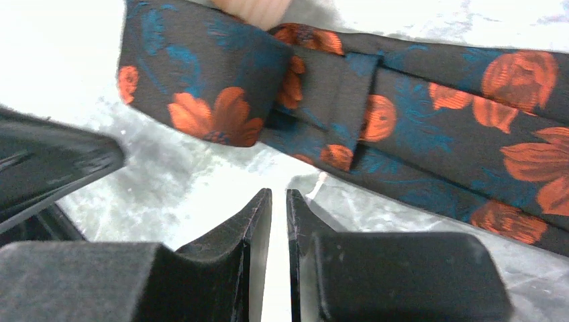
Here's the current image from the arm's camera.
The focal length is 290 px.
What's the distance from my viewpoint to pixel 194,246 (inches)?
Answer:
2.9 inches.
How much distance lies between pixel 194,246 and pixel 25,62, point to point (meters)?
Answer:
Around 0.327 meters, point to point.
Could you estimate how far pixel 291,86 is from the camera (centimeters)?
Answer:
The camera is 13.8 centimeters from pixel 291,86.
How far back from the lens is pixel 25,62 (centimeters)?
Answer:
27.6 centimeters.
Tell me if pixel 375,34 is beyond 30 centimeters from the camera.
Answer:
nope
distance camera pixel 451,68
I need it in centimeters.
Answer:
About 10.9 centimeters from the camera.
